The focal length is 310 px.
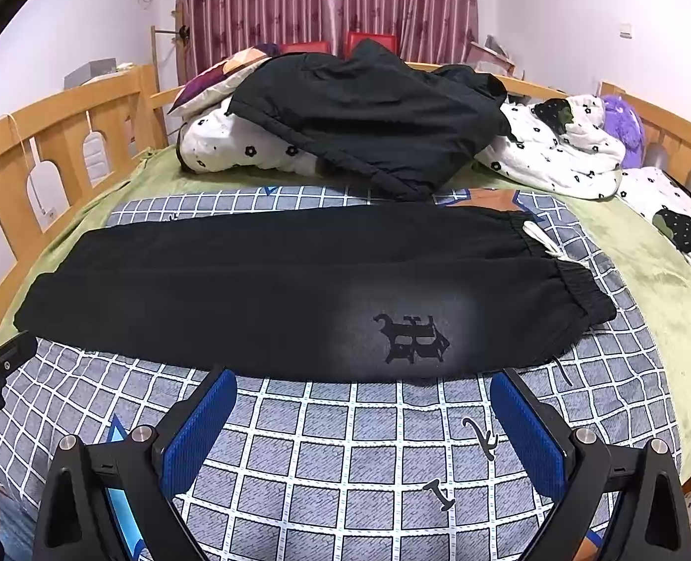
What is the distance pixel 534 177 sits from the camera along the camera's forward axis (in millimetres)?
617

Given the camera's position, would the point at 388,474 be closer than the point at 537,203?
Yes

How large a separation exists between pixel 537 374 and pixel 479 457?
11.5cm

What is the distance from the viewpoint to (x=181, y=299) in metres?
0.337

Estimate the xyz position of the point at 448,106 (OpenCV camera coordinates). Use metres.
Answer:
(0.187, -0.327, 0.481)

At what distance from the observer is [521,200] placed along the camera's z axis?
498 mm

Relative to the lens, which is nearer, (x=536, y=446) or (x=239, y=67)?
(x=536, y=446)

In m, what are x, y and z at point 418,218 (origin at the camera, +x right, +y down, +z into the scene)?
(0.113, -0.097, 0.464)

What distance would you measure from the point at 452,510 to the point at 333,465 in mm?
102

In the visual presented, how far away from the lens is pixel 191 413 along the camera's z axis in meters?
0.078

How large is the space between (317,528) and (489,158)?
2.525 ft

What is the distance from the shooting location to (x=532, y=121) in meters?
0.797

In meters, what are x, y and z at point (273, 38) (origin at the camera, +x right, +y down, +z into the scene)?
(-0.560, -1.776, 1.684)

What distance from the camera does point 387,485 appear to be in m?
0.196

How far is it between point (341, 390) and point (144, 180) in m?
0.894

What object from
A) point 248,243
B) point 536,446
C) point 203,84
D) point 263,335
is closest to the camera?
point 536,446

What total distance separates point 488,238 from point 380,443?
13.04 inches

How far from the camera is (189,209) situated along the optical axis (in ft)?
1.780

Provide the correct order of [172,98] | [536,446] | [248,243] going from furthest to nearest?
[172,98], [248,243], [536,446]

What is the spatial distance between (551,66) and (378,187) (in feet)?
5.730

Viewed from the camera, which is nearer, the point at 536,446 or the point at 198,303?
the point at 536,446

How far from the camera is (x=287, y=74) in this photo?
526 mm

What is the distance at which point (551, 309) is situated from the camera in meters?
0.292
